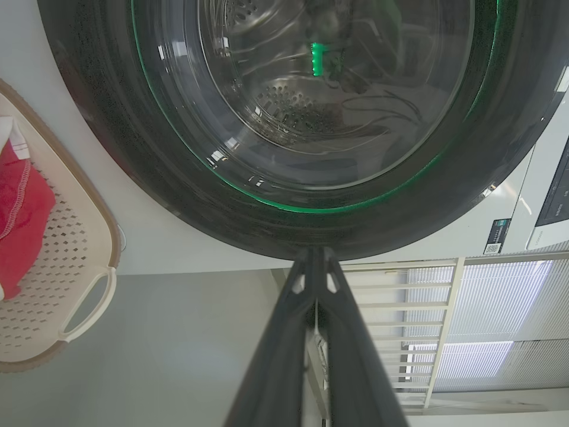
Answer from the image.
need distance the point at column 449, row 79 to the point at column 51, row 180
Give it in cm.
around 52.6 centimeters
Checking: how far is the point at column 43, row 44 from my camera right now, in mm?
around 342 millimeters
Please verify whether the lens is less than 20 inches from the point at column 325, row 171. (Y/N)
Y
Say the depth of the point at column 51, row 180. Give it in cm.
around 43.2 centimeters
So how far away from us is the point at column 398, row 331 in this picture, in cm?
around 186.6 centimeters
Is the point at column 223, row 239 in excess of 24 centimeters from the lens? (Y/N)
Y
